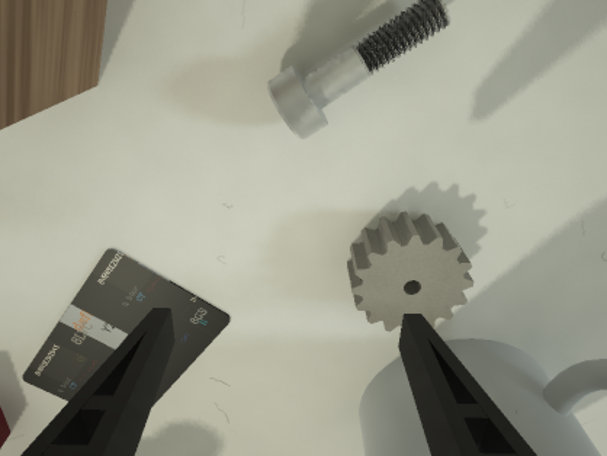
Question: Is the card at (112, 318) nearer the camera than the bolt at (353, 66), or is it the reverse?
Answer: Looks like the bolt.

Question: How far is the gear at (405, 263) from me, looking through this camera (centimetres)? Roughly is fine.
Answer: About 14 cm.

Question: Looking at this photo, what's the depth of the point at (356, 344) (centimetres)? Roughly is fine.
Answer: Looks like 18 cm.

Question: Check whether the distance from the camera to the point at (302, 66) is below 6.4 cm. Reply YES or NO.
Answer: NO

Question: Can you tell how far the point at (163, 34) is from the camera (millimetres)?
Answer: It's 119 mm away.

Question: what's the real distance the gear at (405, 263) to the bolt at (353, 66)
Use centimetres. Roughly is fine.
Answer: ~6 cm

